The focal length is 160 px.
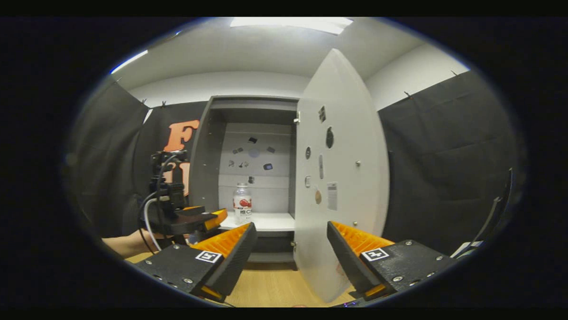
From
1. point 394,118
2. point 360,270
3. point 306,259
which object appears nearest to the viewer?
point 360,270

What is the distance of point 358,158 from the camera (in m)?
0.176

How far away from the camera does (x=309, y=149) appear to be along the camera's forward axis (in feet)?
1.297

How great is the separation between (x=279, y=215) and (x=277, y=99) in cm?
63.9

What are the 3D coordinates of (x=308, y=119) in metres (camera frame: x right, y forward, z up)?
(0.071, 0.418, 0.132)

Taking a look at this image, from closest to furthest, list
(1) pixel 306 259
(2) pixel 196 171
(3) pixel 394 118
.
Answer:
(1) pixel 306 259 < (2) pixel 196 171 < (3) pixel 394 118

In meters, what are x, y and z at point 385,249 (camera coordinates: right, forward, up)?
(0.061, 0.061, -0.061)

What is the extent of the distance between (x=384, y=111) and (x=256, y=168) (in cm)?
119.5

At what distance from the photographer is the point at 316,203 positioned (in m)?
0.306

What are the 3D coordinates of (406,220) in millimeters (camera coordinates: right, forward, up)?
(834, 695, -459)

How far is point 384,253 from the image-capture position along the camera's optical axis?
0.058 metres

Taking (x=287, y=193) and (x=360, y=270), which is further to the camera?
(x=287, y=193)

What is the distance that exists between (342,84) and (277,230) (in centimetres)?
52.4

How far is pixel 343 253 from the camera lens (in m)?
0.084

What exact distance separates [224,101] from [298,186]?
1.790 ft

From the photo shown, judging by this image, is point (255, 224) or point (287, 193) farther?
point (287, 193)

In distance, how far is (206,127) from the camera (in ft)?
1.788

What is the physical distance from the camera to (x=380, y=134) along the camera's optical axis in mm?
145

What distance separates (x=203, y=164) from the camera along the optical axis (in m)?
0.547

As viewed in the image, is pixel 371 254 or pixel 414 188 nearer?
pixel 371 254

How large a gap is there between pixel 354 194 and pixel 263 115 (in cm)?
66.6

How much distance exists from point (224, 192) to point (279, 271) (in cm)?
53.0

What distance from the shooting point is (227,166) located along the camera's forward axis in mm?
785
